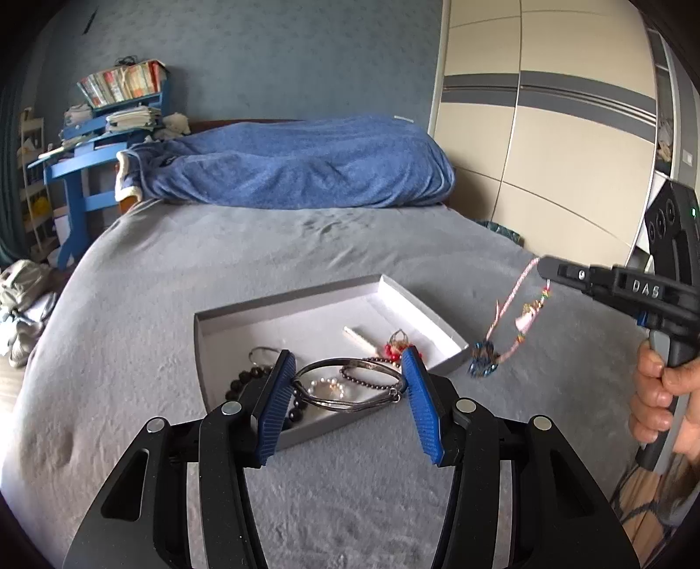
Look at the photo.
What is the distance between the camera and the spot at pixel column 144, row 347? 269mm
camera to the spot at pixel column 290, row 162 distance pls 910mm
how much farther is the spot at pixel column 541, row 102 compared to the spot at pixel column 552, row 361 587mm
Which would the camera see as farther away: the spot at pixel column 441, row 241 or the spot at pixel column 162, row 275? The spot at pixel column 441, row 241
Tell me how far it is between the spot at pixel column 441, row 241 and the spot at pixel column 541, row 102. 1200mm
What distance separates the spot at pixel column 162, row 275 from the spot at pixel column 552, row 361? 693mm
Now find how far the spot at pixel column 177, row 312 is from the spot at pixel column 290, row 162. 764mm
